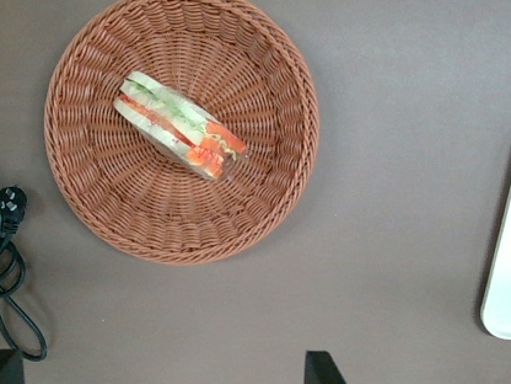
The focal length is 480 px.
[INFO] the reddish-brown wicker basket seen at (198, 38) distance (gripper tips): 0.433 m.
